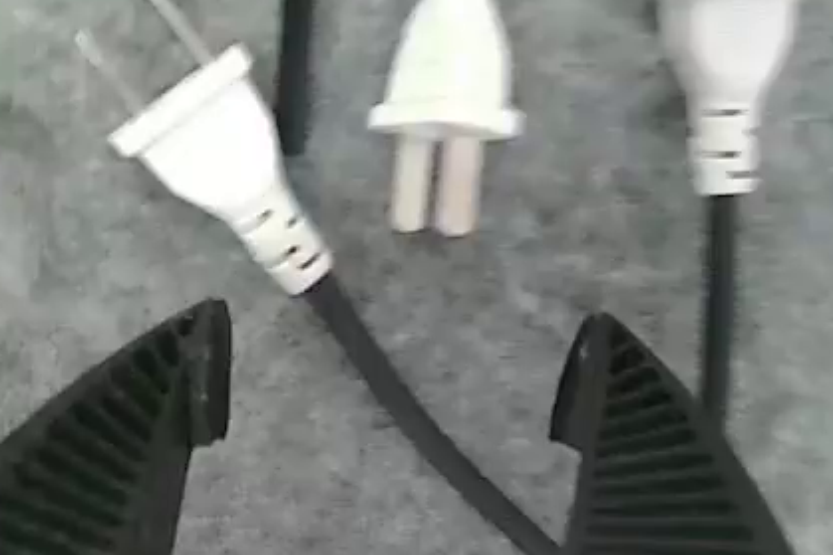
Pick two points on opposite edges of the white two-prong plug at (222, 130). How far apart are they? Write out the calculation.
Actual span: about 2.0 cm
Edges: (172, 191), (255, 90)
Apparent span = sqrt((255 - 172)^2 + (191 - 90)^2) = 131 px
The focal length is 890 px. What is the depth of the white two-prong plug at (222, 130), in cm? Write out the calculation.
Depth = focal length * actual span / apparent span = 890 * 2.0 / 131 = 13.6 cm
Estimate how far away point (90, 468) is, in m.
0.096
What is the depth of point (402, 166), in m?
0.152
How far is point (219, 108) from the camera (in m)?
0.136
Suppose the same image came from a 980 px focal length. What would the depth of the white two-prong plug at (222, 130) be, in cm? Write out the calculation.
Depth = focal length * actual span / apparent span = 980 * 2.0 / 131 = 15.0 cm
